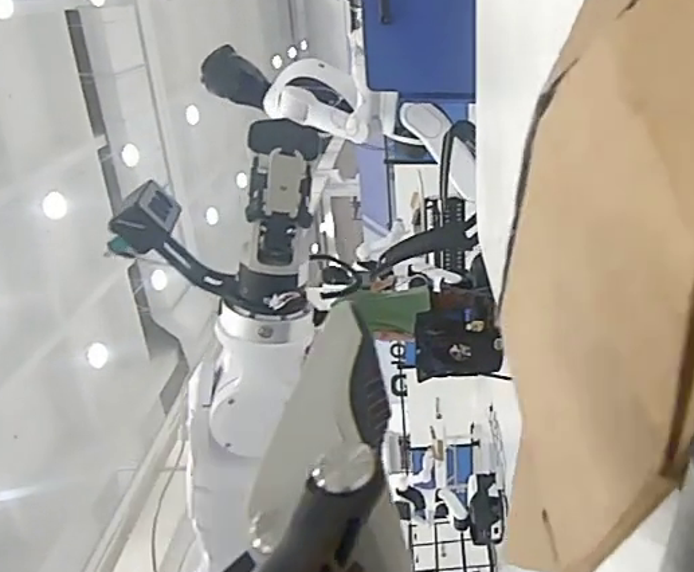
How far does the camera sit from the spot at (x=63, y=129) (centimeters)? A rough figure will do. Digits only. 606
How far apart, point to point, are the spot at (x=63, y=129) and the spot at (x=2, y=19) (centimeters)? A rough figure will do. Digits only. 91
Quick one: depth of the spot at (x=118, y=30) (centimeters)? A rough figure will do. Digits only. 653
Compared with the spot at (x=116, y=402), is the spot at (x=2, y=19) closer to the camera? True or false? true
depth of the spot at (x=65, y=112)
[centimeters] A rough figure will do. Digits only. 606
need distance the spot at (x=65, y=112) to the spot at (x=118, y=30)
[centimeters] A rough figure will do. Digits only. 103
